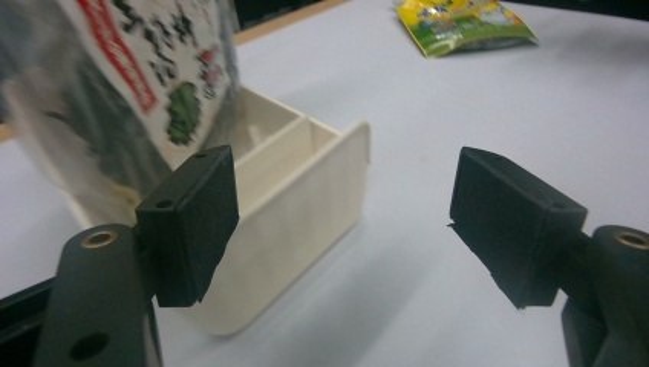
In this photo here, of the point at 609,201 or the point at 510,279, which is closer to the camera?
the point at 510,279

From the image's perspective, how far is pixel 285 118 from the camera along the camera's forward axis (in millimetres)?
253

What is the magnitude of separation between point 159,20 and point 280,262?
12.9 centimetres

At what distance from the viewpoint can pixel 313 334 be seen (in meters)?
0.18

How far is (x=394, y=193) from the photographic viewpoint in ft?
0.84

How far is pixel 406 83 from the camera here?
0.37 m

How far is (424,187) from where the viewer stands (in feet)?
0.84

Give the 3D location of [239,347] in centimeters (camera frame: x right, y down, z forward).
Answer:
(-4.6, 8.9, 17.9)

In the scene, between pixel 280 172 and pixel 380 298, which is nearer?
pixel 380 298

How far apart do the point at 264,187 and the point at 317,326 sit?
3.76 inches

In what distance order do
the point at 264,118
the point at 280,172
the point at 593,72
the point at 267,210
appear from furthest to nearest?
the point at 593,72 > the point at 264,118 > the point at 280,172 > the point at 267,210

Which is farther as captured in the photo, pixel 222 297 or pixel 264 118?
pixel 264 118

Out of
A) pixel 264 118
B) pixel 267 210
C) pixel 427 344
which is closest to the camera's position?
pixel 267 210

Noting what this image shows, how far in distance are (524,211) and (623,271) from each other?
21mm

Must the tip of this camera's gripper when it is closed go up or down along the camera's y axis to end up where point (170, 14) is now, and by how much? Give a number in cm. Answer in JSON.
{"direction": "up", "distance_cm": 7.6}

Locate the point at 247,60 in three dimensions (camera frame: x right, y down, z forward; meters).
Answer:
(-0.105, -0.167, 0.448)

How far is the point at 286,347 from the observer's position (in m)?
0.18

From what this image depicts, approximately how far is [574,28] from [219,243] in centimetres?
56.7

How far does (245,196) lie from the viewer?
0.717 feet

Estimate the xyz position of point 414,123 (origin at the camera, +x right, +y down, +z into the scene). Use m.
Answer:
(0.086, -0.058, 0.320)

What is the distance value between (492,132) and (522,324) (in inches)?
7.09

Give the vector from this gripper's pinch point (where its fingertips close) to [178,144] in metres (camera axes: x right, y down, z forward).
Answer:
(-0.082, -0.016, 0.068)

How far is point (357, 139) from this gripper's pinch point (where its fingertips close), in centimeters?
6.4

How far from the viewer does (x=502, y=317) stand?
18.4 centimetres

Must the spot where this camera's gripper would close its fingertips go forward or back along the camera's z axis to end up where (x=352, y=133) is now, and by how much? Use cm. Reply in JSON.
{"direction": "forward", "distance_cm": 5.5}

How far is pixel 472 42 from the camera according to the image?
0.40m

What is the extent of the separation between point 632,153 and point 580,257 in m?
0.28
